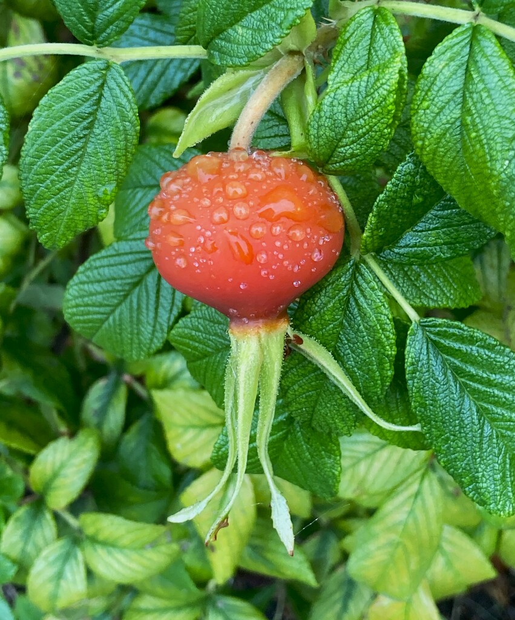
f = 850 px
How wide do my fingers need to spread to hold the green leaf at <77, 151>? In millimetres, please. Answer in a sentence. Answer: My estimate is 14 mm.
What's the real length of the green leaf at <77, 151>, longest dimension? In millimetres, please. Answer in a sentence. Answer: I'd put the green leaf at <77, 151> at 26 mm.
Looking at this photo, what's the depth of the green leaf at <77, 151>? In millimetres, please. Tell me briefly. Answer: Roughly 117 mm.
